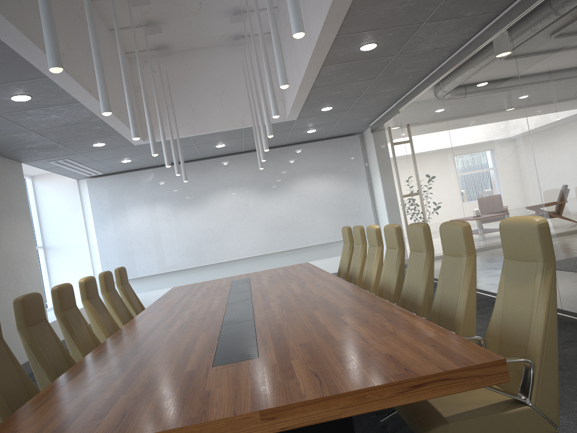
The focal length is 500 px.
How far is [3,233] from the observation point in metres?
7.78

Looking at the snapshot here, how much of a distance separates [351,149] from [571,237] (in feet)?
24.6

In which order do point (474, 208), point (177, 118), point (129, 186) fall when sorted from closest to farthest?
point (474, 208)
point (177, 118)
point (129, 186)

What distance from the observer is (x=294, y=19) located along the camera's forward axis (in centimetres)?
277

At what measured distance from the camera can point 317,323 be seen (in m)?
3.43

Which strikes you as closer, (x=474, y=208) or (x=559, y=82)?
(x=559, y=82)

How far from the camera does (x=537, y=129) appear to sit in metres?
5.40

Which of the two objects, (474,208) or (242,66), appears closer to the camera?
(474,208)

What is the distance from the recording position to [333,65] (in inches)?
253

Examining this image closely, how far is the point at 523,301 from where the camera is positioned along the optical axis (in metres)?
2.91

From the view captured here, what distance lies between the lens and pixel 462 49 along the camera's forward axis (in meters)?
6.63

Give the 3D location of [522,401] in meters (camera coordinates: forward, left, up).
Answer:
(2.63, -1.23, -0.97)

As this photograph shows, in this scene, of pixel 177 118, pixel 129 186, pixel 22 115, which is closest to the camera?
pixel 22 115

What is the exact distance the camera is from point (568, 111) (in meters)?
4.85

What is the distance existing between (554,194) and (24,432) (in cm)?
518

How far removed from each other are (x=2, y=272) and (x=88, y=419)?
628 cm

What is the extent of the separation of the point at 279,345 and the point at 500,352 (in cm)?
137

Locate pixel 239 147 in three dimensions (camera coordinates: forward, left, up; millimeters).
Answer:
(11377, 1110, 1572)

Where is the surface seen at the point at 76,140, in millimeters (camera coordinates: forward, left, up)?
(7991, 3393, 1212)

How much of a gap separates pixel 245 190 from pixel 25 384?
865 centimetres

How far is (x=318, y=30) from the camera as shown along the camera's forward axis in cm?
521

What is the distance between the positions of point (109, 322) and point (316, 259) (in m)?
7.02

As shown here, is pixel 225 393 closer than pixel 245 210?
Yes
